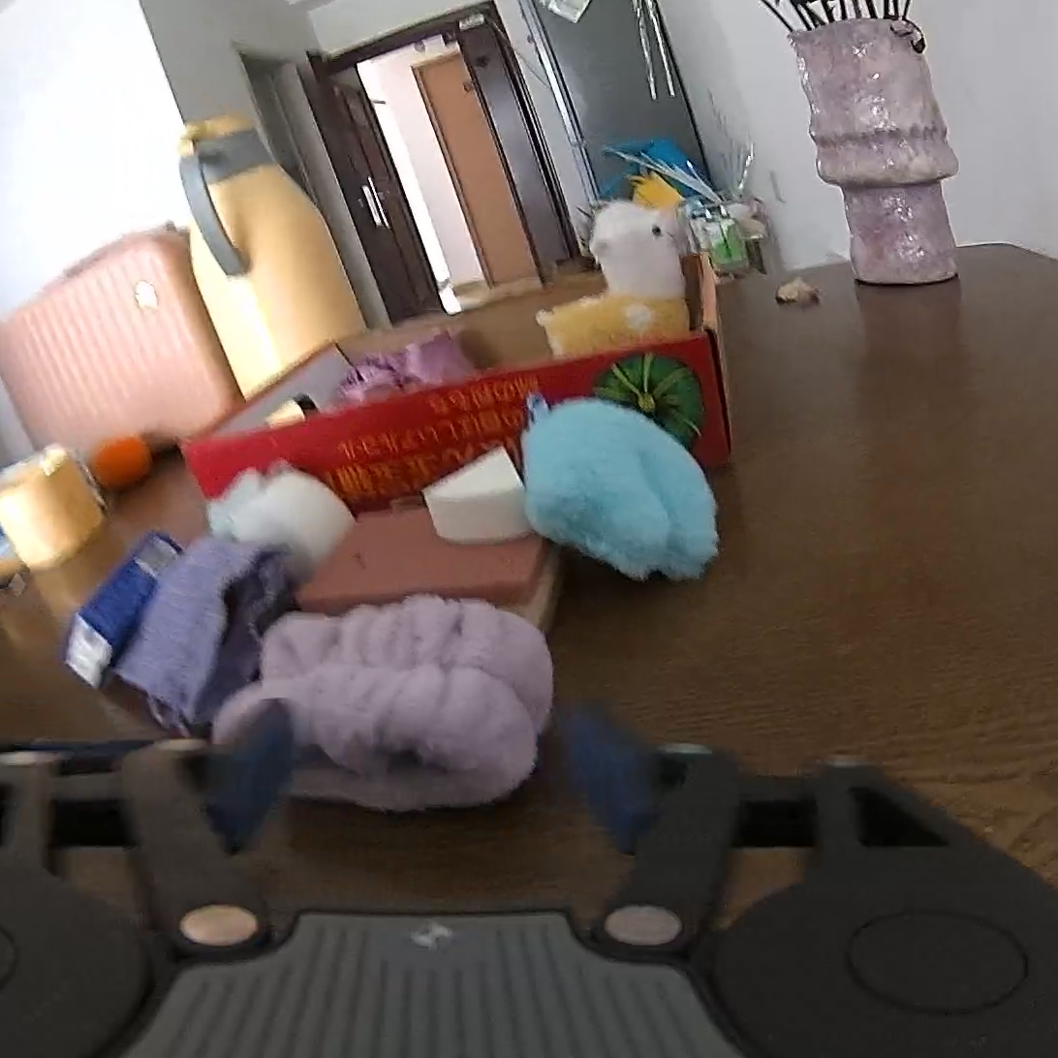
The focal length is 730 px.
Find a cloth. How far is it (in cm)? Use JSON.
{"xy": [420, 703], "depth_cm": 18.4}
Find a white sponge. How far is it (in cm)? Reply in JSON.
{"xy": [479, 503], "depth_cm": 27.9}
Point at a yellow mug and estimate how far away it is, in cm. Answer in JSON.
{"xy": [47, 507], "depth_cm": 58.2}
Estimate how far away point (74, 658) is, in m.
0.341
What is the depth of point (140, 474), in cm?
73.0
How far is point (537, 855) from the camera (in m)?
0.185
